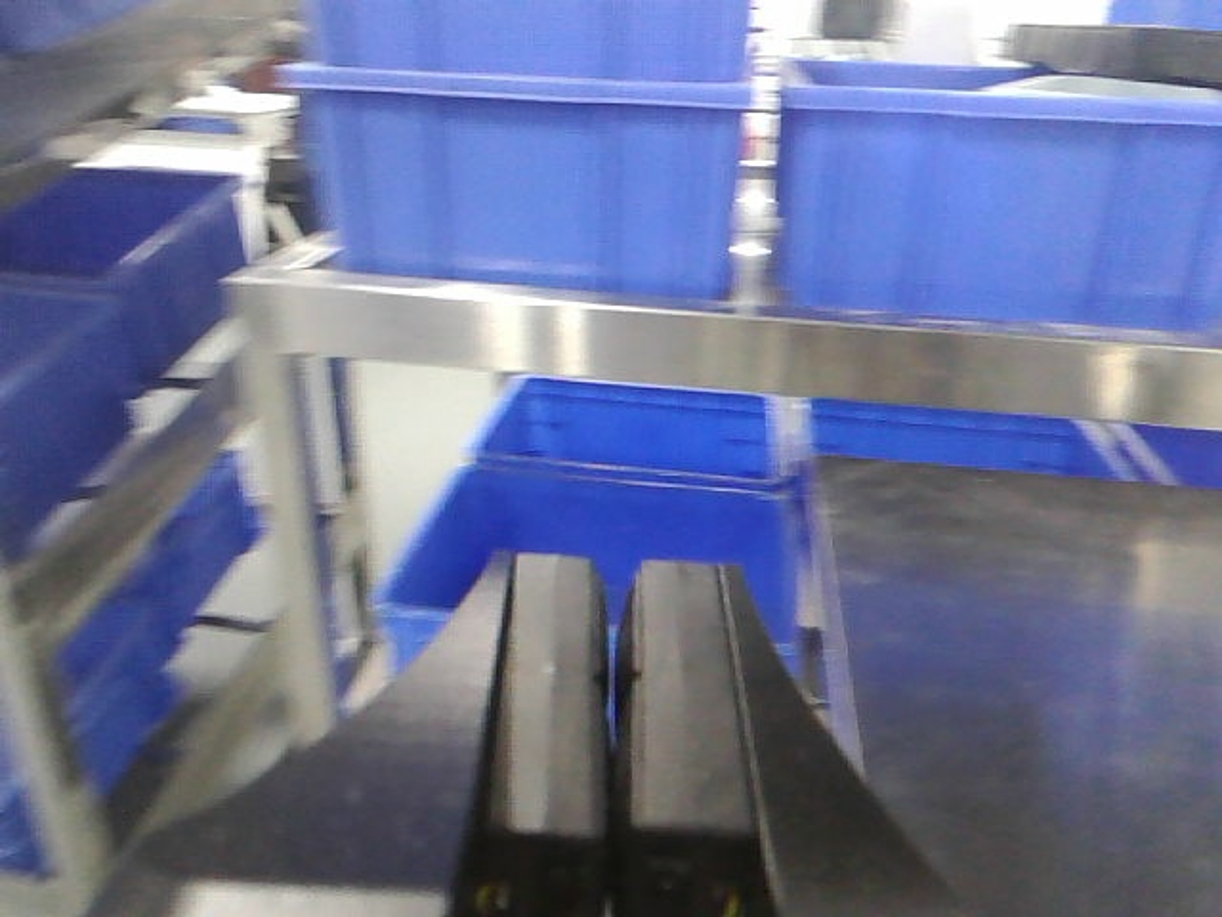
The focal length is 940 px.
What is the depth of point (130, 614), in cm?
124.0
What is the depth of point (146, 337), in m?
1.171
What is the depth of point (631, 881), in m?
0.078
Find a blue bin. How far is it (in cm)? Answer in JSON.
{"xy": [545, 182], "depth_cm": 71.8}
